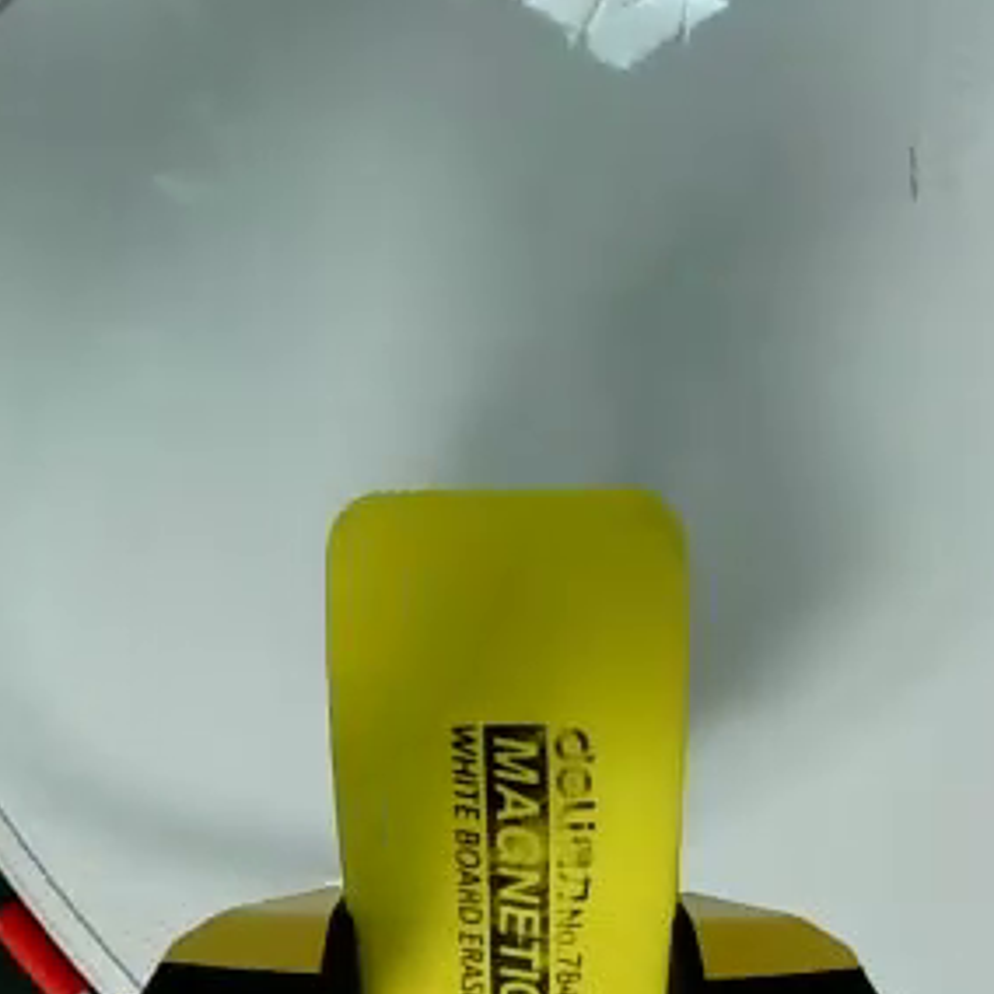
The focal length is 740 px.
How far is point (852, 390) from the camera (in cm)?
17.0
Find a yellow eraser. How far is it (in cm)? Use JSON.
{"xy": [505, 621], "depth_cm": 9.1}
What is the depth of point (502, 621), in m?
0.09
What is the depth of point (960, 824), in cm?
17.1
